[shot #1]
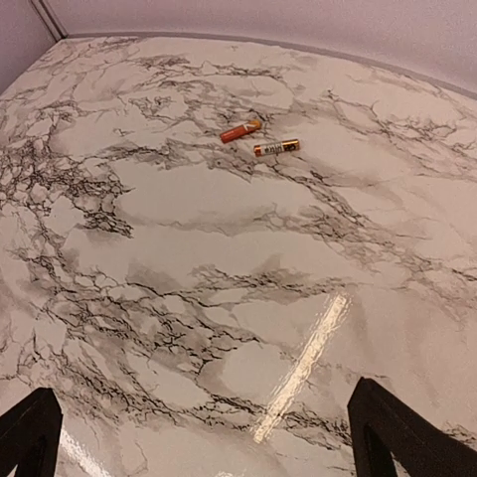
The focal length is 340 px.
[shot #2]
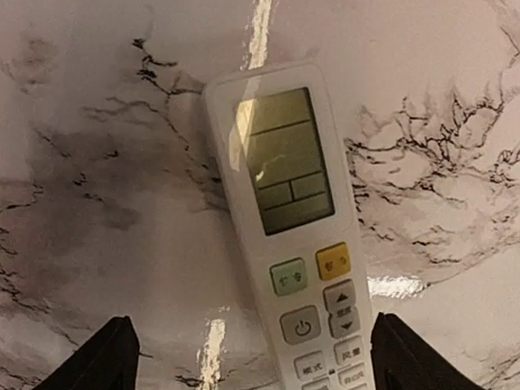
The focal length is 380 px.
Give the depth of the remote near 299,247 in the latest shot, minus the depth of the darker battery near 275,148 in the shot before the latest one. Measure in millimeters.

-193 mm

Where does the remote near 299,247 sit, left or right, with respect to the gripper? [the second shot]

Right

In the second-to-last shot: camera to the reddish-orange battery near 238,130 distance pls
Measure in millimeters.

About 333 mm

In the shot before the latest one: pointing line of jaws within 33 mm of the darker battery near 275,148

No

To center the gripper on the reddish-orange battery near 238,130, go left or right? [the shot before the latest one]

Right

